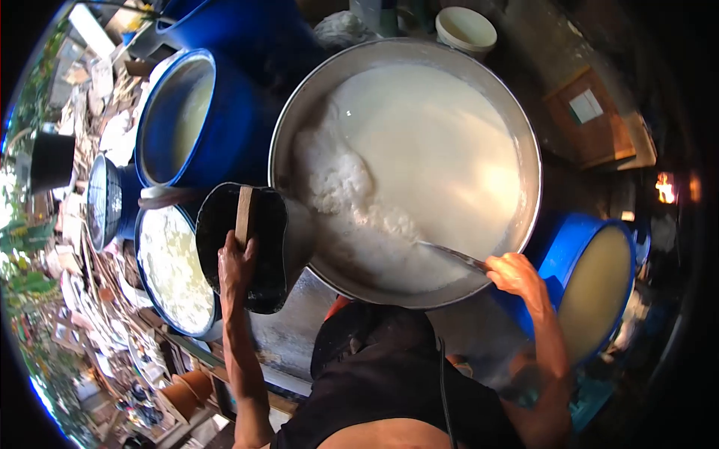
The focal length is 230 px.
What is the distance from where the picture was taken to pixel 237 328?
0.38 m

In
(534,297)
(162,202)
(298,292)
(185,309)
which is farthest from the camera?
(298,292)

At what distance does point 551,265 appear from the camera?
1.626ft

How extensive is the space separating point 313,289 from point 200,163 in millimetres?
1139

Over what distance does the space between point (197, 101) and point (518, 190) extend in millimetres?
1336

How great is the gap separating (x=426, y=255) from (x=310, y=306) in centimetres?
110.5

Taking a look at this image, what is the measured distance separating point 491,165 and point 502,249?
0.28 m

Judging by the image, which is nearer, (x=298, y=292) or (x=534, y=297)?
(x=534, y=297)

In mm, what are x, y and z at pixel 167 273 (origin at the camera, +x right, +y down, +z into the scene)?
(-693, 191, 680)

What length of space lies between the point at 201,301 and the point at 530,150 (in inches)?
45.50

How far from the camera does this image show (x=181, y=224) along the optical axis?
628mm

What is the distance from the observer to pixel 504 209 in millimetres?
622

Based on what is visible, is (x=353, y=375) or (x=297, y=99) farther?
(x=297, y=99)

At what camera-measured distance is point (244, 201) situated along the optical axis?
42.8cm

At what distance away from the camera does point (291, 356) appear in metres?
1.61

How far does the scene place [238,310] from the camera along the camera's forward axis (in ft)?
1.29

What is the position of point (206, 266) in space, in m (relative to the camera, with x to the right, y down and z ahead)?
(-0.334, 0.103, 0.473)

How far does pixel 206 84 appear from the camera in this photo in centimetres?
75.2

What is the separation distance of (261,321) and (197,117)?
1502 mm

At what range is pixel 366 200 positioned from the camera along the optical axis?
2.304 feet

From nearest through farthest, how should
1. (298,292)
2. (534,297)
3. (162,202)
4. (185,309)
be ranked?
(534,297) < (162,202) < (185,309) < (298,292)

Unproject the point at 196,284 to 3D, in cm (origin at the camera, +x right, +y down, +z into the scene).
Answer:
(-51.2, 20.9, 64.5)
